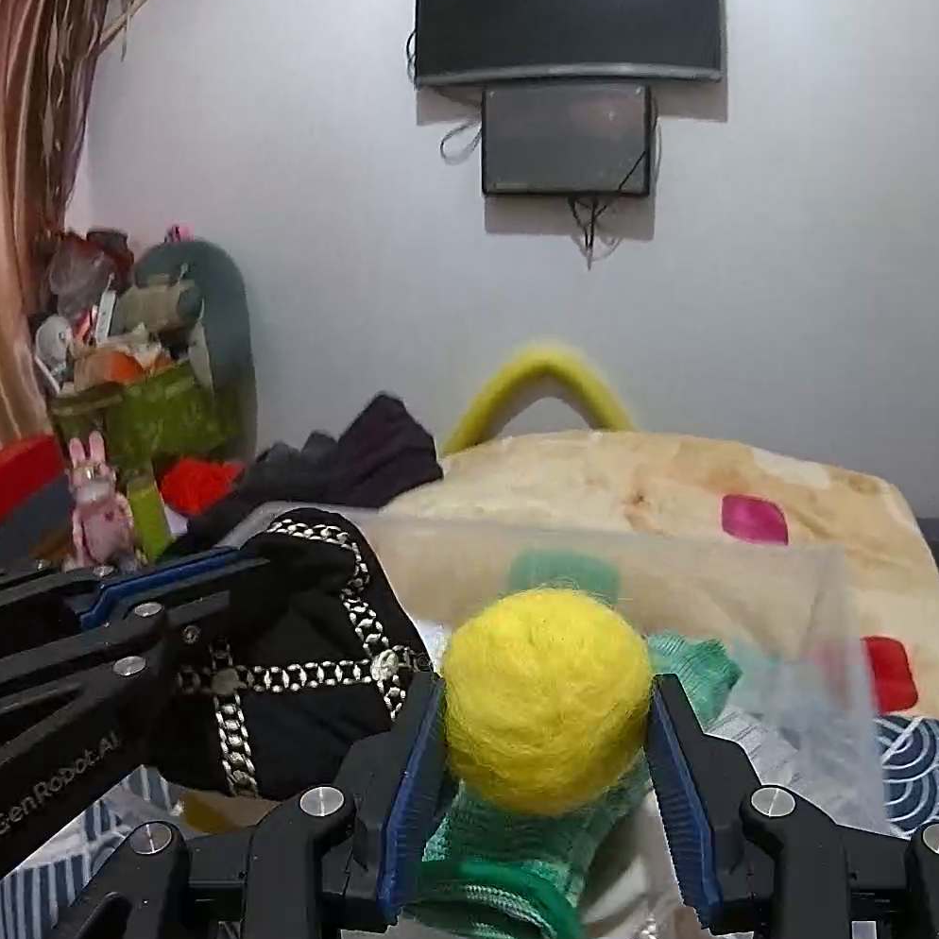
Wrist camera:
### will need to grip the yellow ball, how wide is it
39 mm

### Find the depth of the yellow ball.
103 mm

